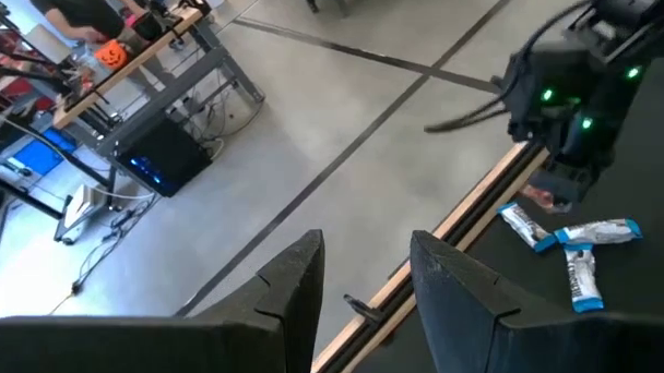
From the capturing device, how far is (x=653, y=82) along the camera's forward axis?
0.573 meters

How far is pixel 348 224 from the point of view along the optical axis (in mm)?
1838

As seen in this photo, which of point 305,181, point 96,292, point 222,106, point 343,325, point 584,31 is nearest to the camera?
point 584,31

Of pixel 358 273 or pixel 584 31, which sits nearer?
pixel 584 31

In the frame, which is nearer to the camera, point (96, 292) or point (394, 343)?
point (394, 343)

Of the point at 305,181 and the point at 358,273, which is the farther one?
the point at 305,181

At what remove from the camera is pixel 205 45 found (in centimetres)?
279.9

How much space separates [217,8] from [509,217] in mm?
6073

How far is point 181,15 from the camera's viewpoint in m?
2.550

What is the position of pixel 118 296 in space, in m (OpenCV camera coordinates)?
(-1.417, 0.730, 2.353)

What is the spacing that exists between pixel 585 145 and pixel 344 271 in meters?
1.386

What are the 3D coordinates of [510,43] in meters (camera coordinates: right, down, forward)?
(1.084, -0.871, 2.107)

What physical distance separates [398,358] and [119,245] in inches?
111.31

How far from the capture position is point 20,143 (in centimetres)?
255.6

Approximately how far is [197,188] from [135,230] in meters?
0.586

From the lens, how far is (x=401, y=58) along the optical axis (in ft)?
8.367

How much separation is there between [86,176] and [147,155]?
1208 millimetres

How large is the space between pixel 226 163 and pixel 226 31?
112.81 inches

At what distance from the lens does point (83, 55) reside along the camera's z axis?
2677mm

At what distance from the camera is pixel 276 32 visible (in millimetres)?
3946

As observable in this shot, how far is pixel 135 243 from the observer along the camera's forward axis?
2.642 meters

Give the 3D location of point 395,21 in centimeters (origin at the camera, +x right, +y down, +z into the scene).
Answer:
(53.1, -136.9, 290.4)

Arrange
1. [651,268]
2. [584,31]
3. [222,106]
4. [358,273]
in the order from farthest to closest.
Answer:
[222,106]
[358,273]
[651,268]
[584,31]
